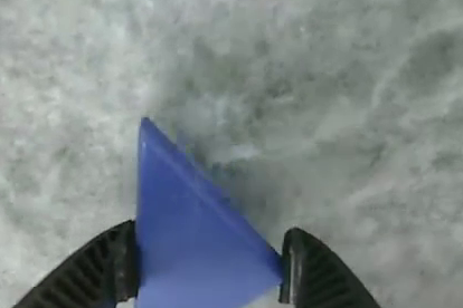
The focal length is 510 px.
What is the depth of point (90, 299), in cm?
9.9
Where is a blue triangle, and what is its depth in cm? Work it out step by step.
Pixel: (189, 218)
Opposite edges: (137, 245), (271, 248)
Size in the image = √((271 − 137)² + (248 − 245)²) = 134 px
Physical size ≈ 3.1 cm
Depth = focal length × physical size ÷ size in the image = 510 × 3.1 ÷ 134 = 11.8 cm
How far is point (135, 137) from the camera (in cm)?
12.1
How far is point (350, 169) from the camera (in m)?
0.121
